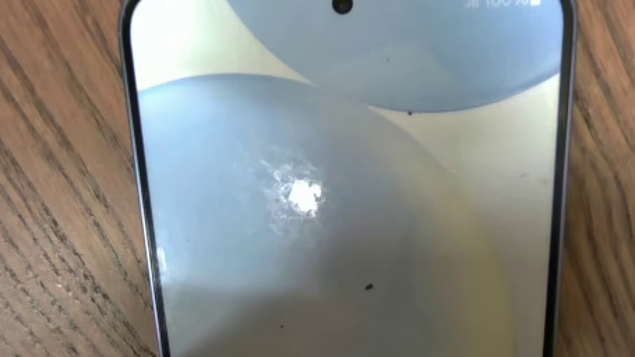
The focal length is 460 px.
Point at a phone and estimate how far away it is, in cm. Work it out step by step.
Location: (349, 116)
Endpoints: (147, 242), (560, 242)
Apparent size = 560 - 147 = 413 px
True size ≈ 7.3 cm
Distance = focal length * true size / apparent size = 460 * 7.3 / 413 = 8.1 cm
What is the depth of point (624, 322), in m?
0.097
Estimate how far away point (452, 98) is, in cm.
7.4
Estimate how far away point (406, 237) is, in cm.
7.9
